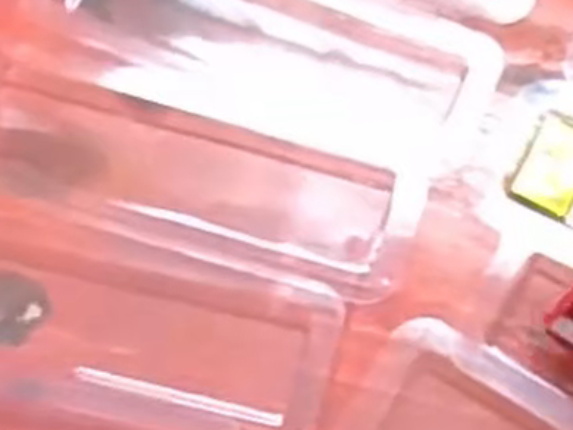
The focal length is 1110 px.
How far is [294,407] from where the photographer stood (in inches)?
11.28

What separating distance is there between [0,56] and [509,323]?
16.2 centimetres

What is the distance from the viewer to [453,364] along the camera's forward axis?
290 millimetres

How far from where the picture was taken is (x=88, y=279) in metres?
0.309

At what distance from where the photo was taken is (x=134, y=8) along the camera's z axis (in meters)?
0.330

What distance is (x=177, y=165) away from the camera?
1.035 feet

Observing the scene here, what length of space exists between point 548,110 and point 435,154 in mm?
34

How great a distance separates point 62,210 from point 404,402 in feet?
0.353

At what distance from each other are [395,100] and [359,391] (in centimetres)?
8.4

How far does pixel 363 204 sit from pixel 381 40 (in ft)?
0.170

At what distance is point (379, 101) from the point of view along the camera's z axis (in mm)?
316

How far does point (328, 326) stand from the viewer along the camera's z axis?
29.5 cm

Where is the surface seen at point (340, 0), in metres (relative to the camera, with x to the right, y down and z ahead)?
(0.016, -0.064, 0.329)

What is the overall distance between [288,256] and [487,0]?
9.5 cm

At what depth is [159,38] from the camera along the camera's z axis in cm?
32.6

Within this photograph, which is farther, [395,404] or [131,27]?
[131,27]

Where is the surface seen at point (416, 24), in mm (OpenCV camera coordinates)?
(38, -56, 323)

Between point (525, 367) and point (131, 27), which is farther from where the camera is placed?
point (131, 27)

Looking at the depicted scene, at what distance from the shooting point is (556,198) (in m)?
0.296

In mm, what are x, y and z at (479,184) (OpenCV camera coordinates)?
(53, -8, 304)
